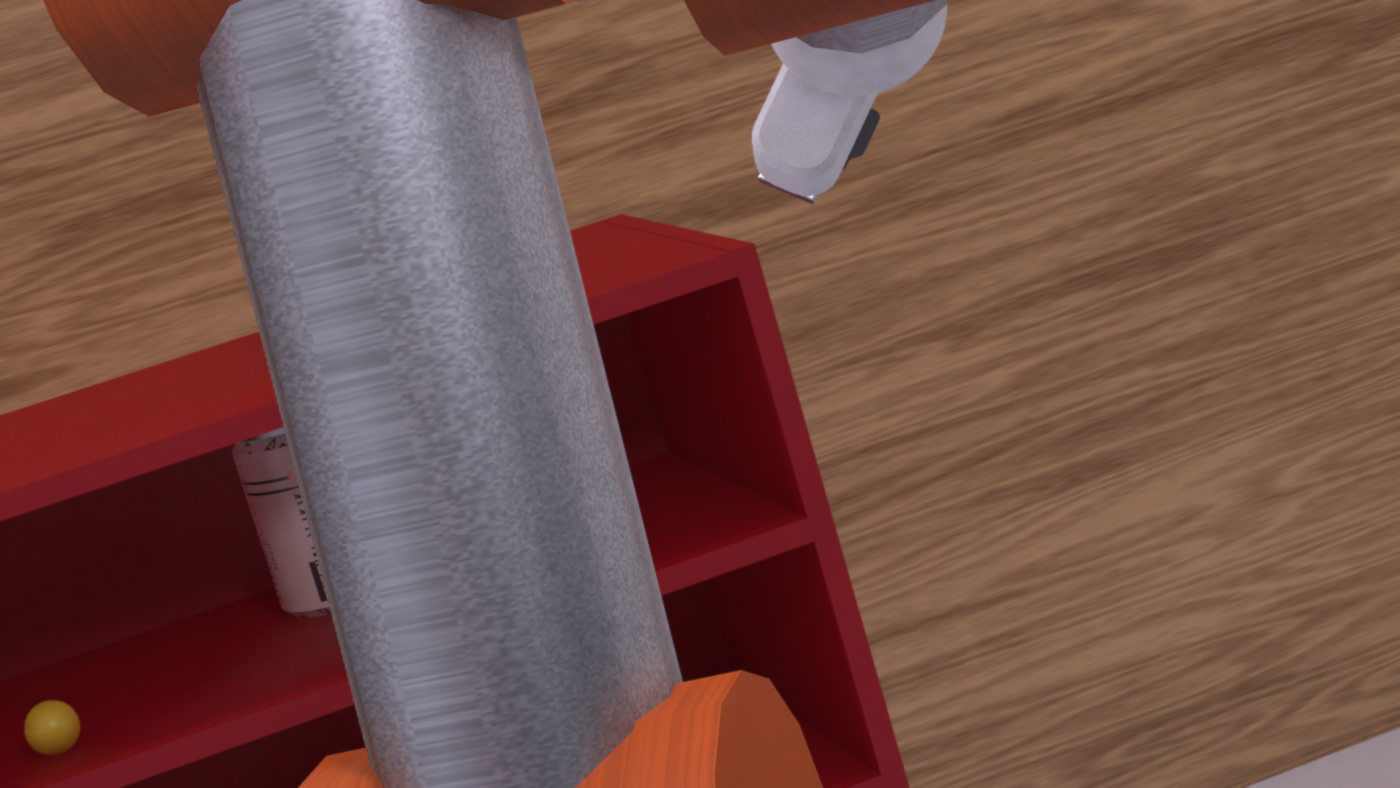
please estimate depth for the point at (x=230, y=95)
A. 671 mm B. 349 mm C. 1290 mm D. 182 mm
A

depth of the point at (x=647, y=297)
A. 887 mm B. 1774 mm
B

how far away is the point at (x=263, y=544) from the camera in this shot
A. 4848 mm B. 3055 mm C. 1925 mm
C

Find the depth of the point at (x=673, y=782).
A. 1096 mm B. 1825 mm C. 659 mm D. 3038 mm
C

What's the camera's distance to the point at (x=1166, y=386)?
A. 5790 mm B. 2992 mm
B

Which object, the point at (x=377, y=502) or the point at (x=848, y=19), has more distance to the camera?
A. the point at (x=377, y=502) B. the point at (x=848, y=19)
B

how far away is the point at (x=1166, y=386) from the point at (x=263, y=544)
A. 6270 mm B. 1279 mm C. 2173 mm D. 3691 mm
B

Tell me how far it is between the point at (x=230, y=95) and the point at (x=377, y=502).
A. 91 mm B. 25 mm C. 48 mm
A

